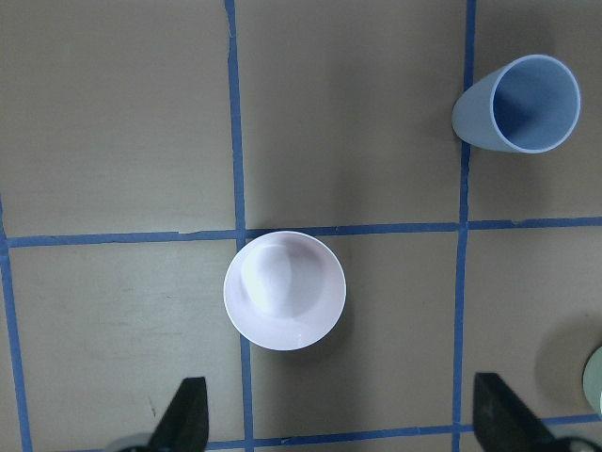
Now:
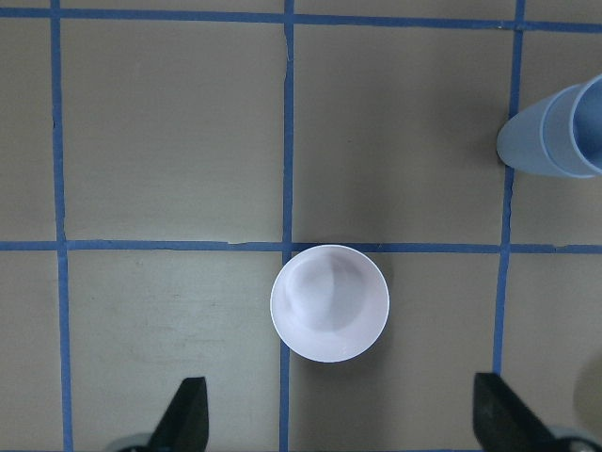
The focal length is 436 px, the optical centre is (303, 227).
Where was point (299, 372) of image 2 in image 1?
[260, 360]
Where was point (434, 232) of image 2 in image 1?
[391, 212]
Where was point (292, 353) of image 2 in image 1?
[250, 342]
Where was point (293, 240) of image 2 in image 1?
[246, 227]
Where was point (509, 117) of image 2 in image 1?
[463, 90]
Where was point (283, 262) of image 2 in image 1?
[237, 250]
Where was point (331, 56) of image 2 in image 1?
[276, 32]
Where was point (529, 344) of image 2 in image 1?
[490, 320]
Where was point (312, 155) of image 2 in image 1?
[262, 138]
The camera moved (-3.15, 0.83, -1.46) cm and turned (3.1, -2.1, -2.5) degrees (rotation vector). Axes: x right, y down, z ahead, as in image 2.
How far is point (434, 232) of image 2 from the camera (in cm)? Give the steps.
In image 1: (391, 212)
Lens distortion: small
With the camera's turn undone = (391, 212) rotated by (-3.1, 2.1, 2.5) degrees = (408, 240)
Shift in x = 408 - 434 = -26 px
Pixels from centre = 408 - 303 = 105 px
Depth = (focal length · move right - pixels from centre · move ahead) / shift = (436 · (-3.15) - 105 · (-1.46)) / (-26) = (-1373.4 - (-153.3)) / (-26) = -1220.1 / (-26) = 46.9 cm
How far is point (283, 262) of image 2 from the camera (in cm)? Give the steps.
In image 1: (237, 250)
Lens distortion: small
With the camera's turn undone = (237, 250) rotated by (-3.1, 2.1, 2.5) degrees = (252, 271)
Shift in x = 252 - 283 = -31 px
Pixels from centre = 252 - 303 = -51 px
Depth = (focal length · move right - pixels from centre · move ahead) / shift = (436 · (-3.15) - (-51) · (-1.46)) / (-31) = (-1373.4 - 74.46) / (-31) = -1447.86 / (-31) = 46.7 cm
